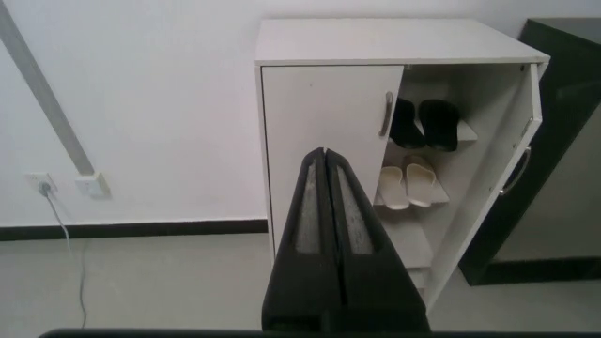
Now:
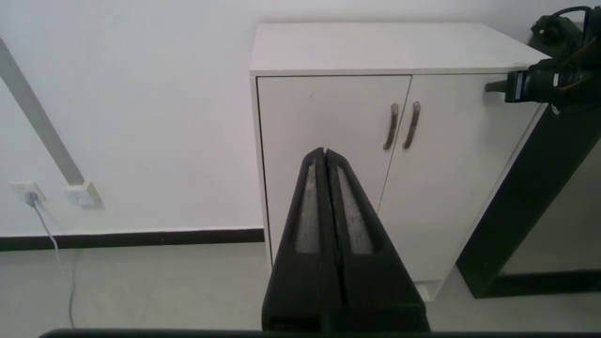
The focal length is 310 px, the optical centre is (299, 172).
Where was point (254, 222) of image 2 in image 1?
[258, 213]
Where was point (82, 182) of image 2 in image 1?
[92, 173]
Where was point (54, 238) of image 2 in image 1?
[66, 228]
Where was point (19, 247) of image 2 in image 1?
[31, 236]
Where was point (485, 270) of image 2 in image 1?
[480, 258]
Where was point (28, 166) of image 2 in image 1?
[42, 157]
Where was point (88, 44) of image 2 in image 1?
[101, 40]
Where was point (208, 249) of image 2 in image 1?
[212, 239]
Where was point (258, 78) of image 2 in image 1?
[263, 67]
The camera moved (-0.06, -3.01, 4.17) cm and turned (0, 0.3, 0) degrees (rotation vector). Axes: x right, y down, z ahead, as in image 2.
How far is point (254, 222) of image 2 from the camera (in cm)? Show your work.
Same point in image 1: (258, 213)
Lens distortion: small
Corrected for the turn = (258, 213) rotated by (0, -0.3, 0) degrees = (256, 213)
Shift in y = 213 - 222 = -9 px, too small to triangulate
Estimated depth ≈ 115.7 cm
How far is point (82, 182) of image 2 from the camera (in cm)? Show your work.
Same point in image 1: (92, 173)
Lens distortion: small
Corrected for the turn = (92, 173) rotated by (0, -0.3, 0) degrees = (90, 173)
Shift in y = 173 - 182 = -9 px, too small to triangulate
Estimated depth ≈ 98.2 cm
